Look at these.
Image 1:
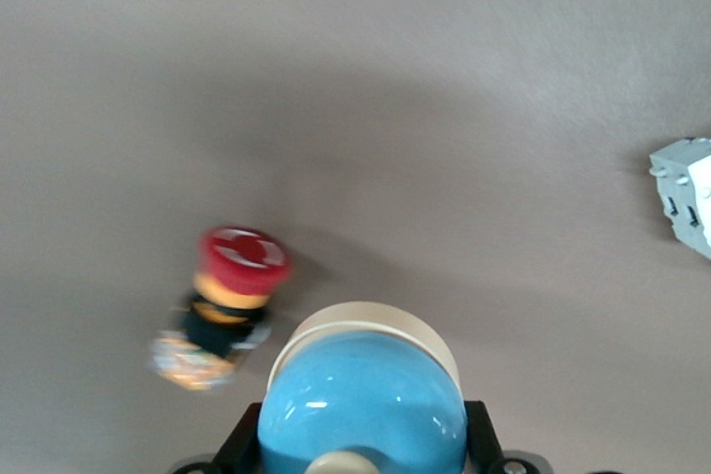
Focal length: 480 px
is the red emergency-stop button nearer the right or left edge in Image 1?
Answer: left
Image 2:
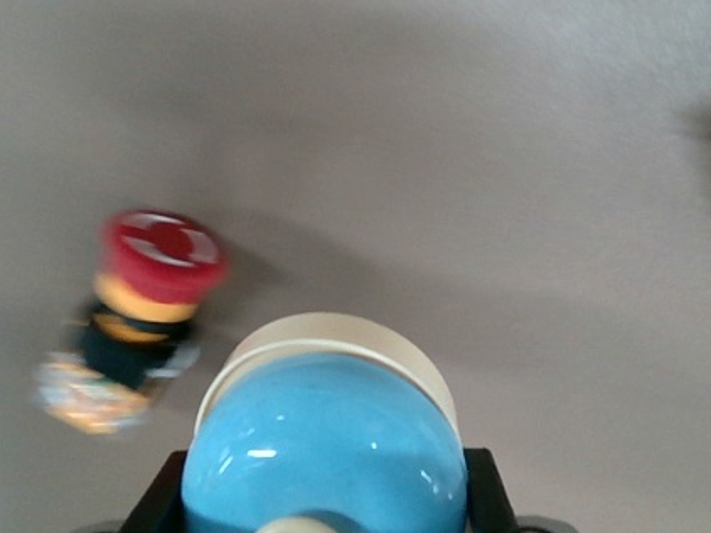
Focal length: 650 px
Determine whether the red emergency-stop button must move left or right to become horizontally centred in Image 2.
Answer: right
